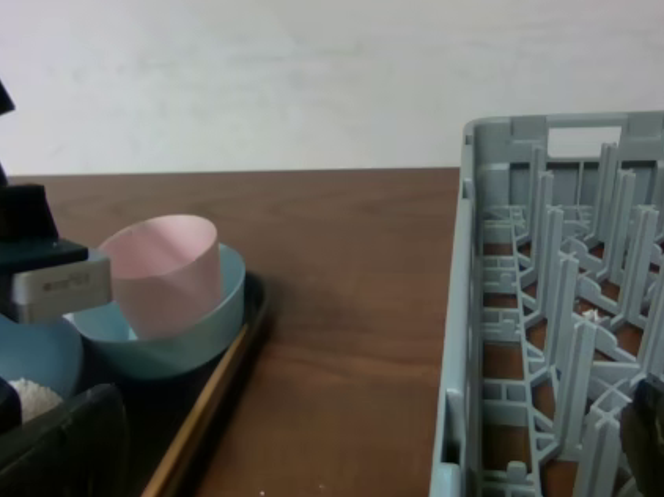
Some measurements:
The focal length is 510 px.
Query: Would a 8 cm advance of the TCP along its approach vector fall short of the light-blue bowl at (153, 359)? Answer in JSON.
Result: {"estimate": true}
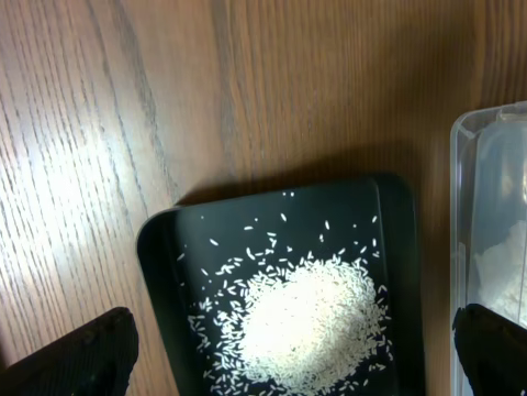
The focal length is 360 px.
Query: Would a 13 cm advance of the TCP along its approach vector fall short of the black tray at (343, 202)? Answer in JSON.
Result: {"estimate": true}
